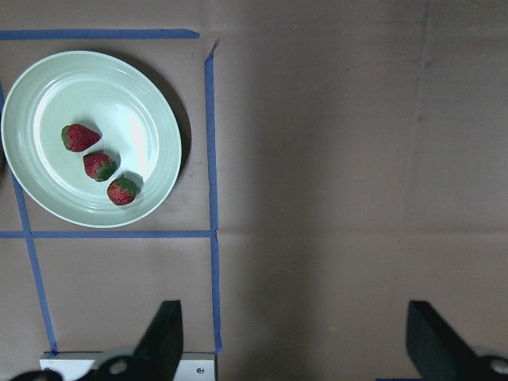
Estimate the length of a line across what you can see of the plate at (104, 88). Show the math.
True size ≈ 19.6 cm
Opposite edges: (23, 72), (158, 206)
Size in pixels = sqrt((158 - 23)^2 + (206 - 72)^2) = 190 px
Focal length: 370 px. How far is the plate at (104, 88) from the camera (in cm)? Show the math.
Depth = focal length * true size / size in pixels = 370 * 19.6 / 190 = 38.2 cm
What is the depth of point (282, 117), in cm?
42.6
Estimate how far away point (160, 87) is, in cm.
41.3
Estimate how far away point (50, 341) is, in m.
0.527
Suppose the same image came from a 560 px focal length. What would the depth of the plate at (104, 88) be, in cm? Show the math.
Depth = focal length * true size / size in pixels = 560 * 19.6 / 190 = 57.8 cm
